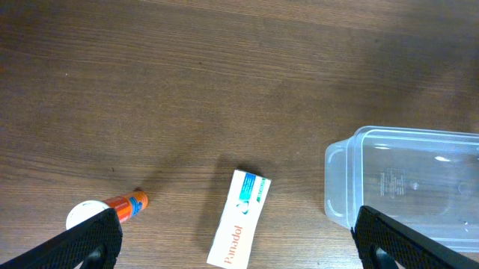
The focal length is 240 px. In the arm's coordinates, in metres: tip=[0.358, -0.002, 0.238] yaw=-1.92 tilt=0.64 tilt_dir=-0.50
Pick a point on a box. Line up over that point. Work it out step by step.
Box: pixel (228, 256)
Spot straight below the gripper: (218, 189)
Error right in the picture ≈ 0.014 m
Error up in the picture ≈ -0.081 m
Picture right, in the arm's axes = (cos(yaw), sin(yaw)) = (cos(-1.92), sin(-1.92)) = (-0.342, -0.940)
Picture up, in the arm's axes = (-sin(yaw), cos(yaw)) = (0.940, -0.342)
Move = error right * picture right + error up * picture up = 0.014 * (-0.342, -0.940) + (-0.081) * (0.940, -0.342) = (-0.081, 0.015) m
Target = tip + move = (0.358, -0.002) + (-0.081, 0.015) = (0.277, 0.013) m
Length of the move = sqrt((-0.081)^2 + 0.015^2) = 0.082 m
Lined up already (within 0.02 m)? 0.082 >= 0.02, so no
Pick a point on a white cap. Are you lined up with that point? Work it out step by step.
White cap: pixel (90, 208)
Spot straight below the gripper: (218, 189)
Error right in the picture ≈ -0.105 m
Error up in the picture ≈ -0.010 m
Picture right, in the arm's axes = (cos(yaw), sin(yaw)) = (cos(-1.92), sin(-1.92)) = (-0.342, -0.940)
Picture up, in the arm's axes = (-sin(yaw), cos(yaw)) = (0.940, -0.342)
Move = error right * picture right + error up * picture up = -0.105 * (-0.342, -0.940) + (-0.010) * (0.940, -0.342) = (0.027, 0.102) m
Target = tip + move = (0.358, -0.002) + (0.027, 0.102) = (0.385, 0.100) m
Length of the move = sqrt(0.027^2 + 0.102^2) = 0.106 m
Lined up (within 0.02 m)? 0.106 >= 0.02, so no
